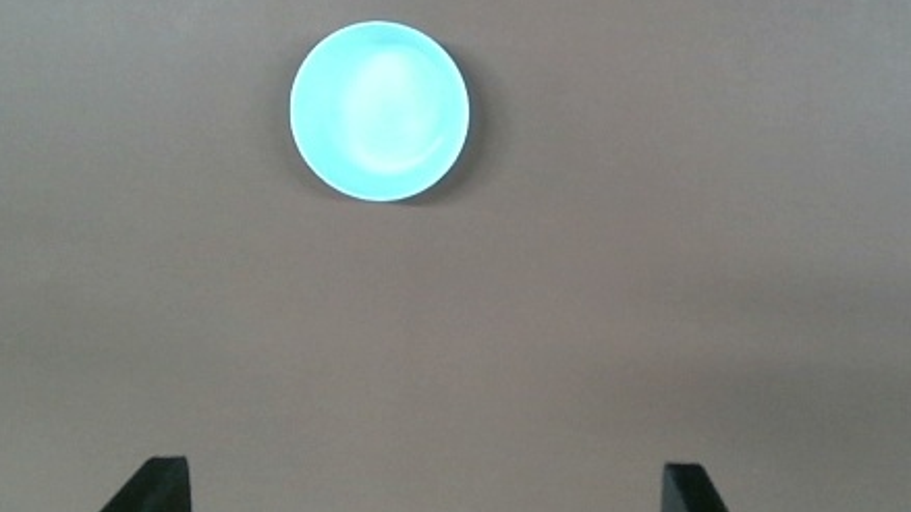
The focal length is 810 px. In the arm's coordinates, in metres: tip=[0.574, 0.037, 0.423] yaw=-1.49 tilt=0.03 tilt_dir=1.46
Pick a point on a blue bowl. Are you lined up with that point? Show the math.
Blue bowl: pixel (382, 110)
Going straight down, the gripper lands at: (486, 207)
Error right in the picture ≈ -0.072 m
Error up in the picture ≈ 0.072 m
Picture right, in the arm's axes = (cos(yaw), sin(yaw)) = (cos(-1.49), sin(-1.49)) = (0.081, -0.997)
Picture up, in the arm's axes = (-sin(yaw), cos(yaw)) = (0.997, 0.081)
Move = error right · picture right + error up · picture up = -0.072 · (0.081, -0.997) + 0.072 · (0.997, 0.081) = (0.066, 0.078) m
Goal = tip + move = (0.574, 0.037) + (0.066, 0.078) = (0.640, 0.115) m
Length of the move = √(0.066² + 0.078²) = 0.102 m
Lined up (within 0.02 m)? 0.102 ≥ 0.02, so no
